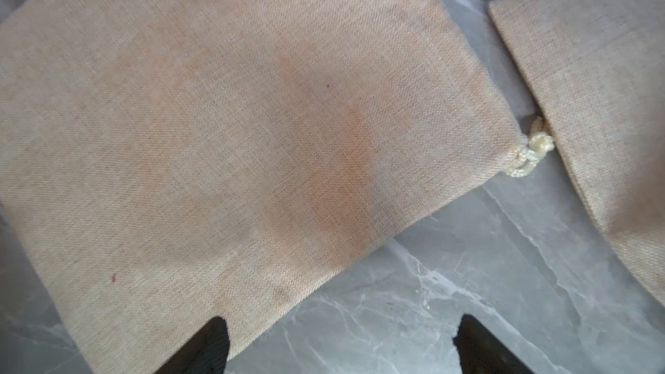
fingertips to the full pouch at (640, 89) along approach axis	5 cm
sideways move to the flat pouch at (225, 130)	left 6 cm
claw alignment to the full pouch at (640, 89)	right 13 cm / up 7 cm
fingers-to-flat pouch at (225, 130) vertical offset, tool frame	up 5 cm
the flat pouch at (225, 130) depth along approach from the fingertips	7 cm
